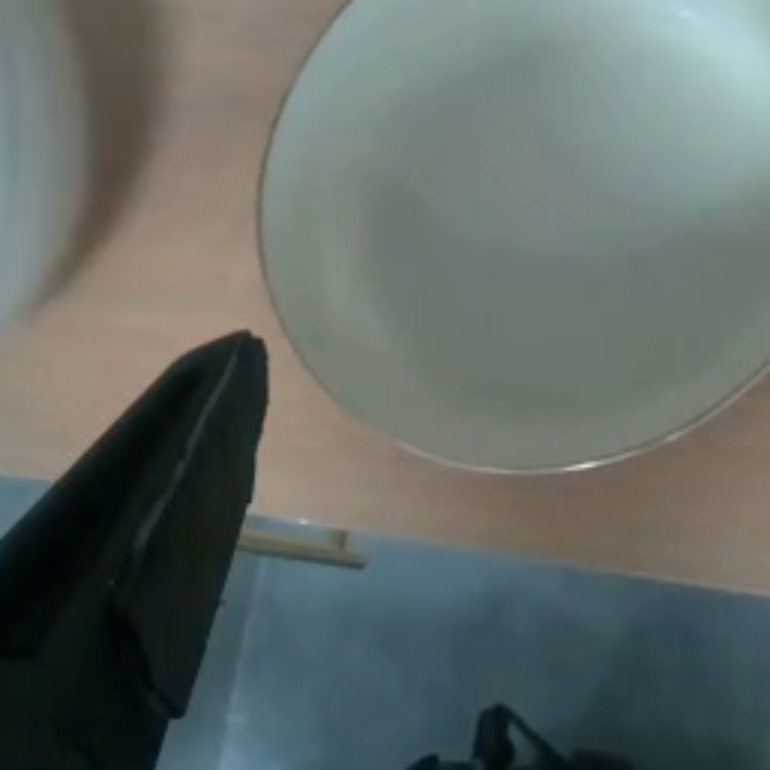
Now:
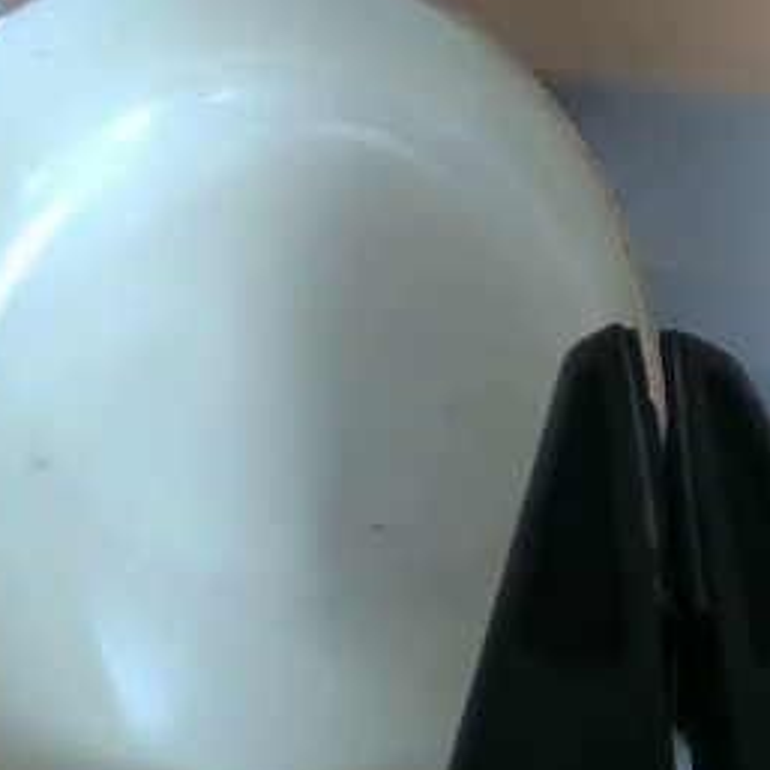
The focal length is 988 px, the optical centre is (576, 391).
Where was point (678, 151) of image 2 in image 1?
hidden
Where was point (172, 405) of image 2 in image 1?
out of view
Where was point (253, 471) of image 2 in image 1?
out of view
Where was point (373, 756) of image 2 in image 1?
out of view
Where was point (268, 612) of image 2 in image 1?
out of view
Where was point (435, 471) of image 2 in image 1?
out of view
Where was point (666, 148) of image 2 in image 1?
hidden
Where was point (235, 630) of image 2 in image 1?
out of view
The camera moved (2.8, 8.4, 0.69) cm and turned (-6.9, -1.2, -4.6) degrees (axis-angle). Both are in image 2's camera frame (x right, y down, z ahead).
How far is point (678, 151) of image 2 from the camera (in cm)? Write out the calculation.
Same point in image 1: hidden, so can't triangulate
Depth ≈ 58.3 cm
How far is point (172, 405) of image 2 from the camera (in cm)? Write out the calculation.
Same point in image 1: out of view, so can't triangulate
Depth ≈ 16.6 cm
